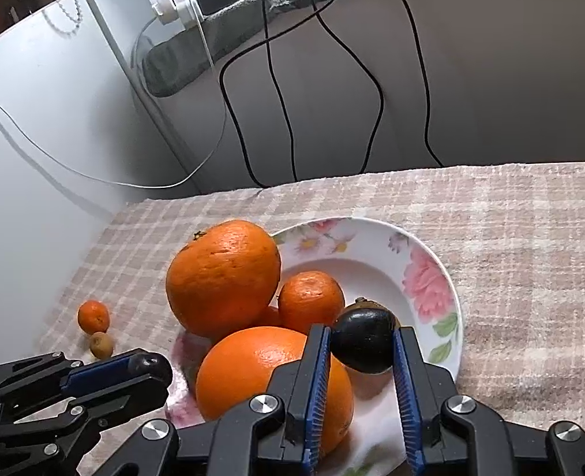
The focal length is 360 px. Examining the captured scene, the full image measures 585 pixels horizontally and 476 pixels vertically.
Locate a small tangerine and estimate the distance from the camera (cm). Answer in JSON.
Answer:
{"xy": [311, 301], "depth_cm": 19.5}

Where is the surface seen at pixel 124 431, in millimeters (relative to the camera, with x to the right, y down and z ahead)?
(-140, 147, 229)

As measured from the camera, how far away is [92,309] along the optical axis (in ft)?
1.098

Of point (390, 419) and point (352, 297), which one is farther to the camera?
point (352, 297)

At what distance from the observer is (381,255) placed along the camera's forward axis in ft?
0.684

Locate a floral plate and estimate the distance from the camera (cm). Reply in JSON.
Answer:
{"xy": [412, 252], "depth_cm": 19.0}

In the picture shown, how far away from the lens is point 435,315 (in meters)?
0.160

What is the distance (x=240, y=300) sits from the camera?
18.0 cm

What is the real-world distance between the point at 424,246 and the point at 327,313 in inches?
2.55

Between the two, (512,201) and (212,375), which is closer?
(212,375)

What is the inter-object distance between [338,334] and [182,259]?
107 millimetres

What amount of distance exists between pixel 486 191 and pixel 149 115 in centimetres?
60.3

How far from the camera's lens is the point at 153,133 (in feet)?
2.076

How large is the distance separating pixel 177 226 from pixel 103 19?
44.1 cm

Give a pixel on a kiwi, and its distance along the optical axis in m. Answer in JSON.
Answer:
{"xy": [100, 342], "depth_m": 0.303}

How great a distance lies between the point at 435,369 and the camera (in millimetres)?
91

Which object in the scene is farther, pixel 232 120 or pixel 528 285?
pixel 232 120

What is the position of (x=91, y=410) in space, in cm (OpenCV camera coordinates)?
(-10.0, 7.9, 13.6)

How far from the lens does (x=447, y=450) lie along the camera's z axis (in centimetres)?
6.3

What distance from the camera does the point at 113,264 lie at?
441 millimetres
